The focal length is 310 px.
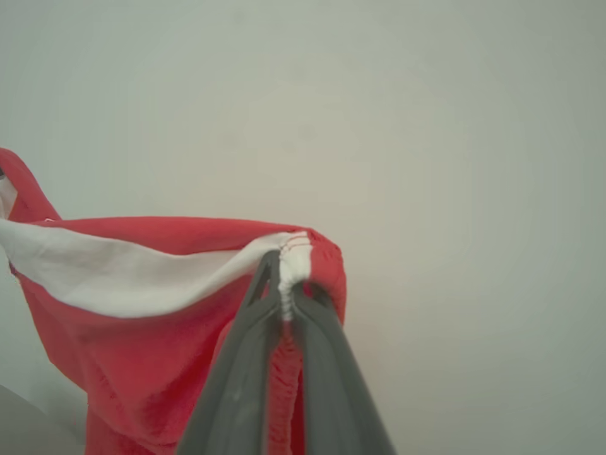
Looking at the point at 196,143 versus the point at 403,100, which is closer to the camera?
the point at 403,100

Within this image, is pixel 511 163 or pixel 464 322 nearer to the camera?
pixel 511 163

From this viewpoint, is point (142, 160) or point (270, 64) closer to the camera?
point (270, 64)

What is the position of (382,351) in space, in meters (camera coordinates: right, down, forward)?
(0.074, 0.114, 0.278)

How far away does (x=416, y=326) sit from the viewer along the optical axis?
0.862 ft

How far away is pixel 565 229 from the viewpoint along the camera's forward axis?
21.4 centimetres

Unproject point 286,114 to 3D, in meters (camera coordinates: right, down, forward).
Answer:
(-0.015, -0.106, 0.302)

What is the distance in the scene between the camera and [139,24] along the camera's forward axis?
39.8 cm

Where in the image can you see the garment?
[146, 328]

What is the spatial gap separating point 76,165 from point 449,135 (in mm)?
504

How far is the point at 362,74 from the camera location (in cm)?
27.6

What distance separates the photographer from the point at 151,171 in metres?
0.392

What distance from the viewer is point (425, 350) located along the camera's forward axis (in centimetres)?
26.1

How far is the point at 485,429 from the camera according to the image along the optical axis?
24.4cm

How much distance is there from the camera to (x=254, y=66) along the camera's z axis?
31.7cm

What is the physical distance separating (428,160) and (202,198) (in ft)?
0.792

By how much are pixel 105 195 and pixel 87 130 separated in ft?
0.324

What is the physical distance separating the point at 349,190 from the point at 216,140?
16.0 centimetres

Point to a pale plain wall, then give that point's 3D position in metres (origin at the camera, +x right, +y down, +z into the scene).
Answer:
(462, 189), at (0.122, -0.029, 0.241)
